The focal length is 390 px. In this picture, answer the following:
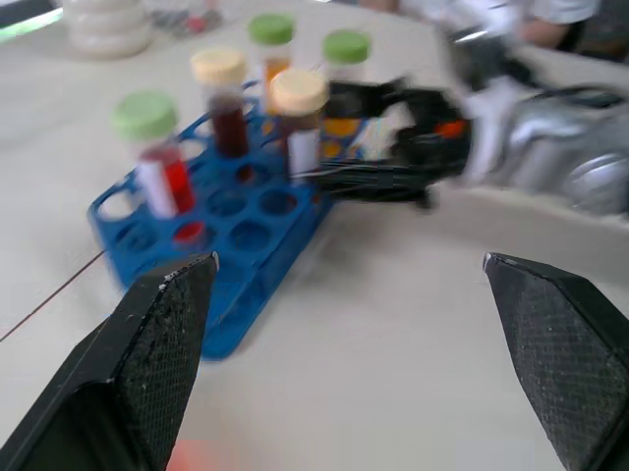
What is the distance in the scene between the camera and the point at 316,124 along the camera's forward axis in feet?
0.817

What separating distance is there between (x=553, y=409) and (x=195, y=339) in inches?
2.84

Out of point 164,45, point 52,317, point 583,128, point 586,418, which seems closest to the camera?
point 586,418

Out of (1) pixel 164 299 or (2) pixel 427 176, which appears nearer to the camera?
(1) pixel 164 299

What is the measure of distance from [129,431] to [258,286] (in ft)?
0.653

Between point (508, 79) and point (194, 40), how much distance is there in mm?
467

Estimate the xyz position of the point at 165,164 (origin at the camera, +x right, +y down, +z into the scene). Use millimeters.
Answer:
(-89, -44, 235)

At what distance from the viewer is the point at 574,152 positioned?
0.216 meters

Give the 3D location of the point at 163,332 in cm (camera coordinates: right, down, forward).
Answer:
(-2.7, 1.7, 6.9)

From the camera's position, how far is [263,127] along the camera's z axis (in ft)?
1.094

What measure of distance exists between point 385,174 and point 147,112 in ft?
0.456

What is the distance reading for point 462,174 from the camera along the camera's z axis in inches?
9.47

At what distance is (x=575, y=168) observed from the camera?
0.221 meters

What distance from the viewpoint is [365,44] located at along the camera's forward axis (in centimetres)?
27.6

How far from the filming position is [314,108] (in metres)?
0.237

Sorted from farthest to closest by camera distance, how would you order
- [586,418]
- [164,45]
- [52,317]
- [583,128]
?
[164,45]
[52,317]
[583,128]
[586,418]

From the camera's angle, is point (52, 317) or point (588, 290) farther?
point (52, 317)

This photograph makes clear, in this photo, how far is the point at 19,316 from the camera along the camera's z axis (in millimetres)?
254

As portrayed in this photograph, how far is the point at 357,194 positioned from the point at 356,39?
0.117 meters

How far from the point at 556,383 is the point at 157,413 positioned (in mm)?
72

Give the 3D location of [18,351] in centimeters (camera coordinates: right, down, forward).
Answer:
(-18.2, 7.1, 24.0)

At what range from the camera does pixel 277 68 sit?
313 millimetres
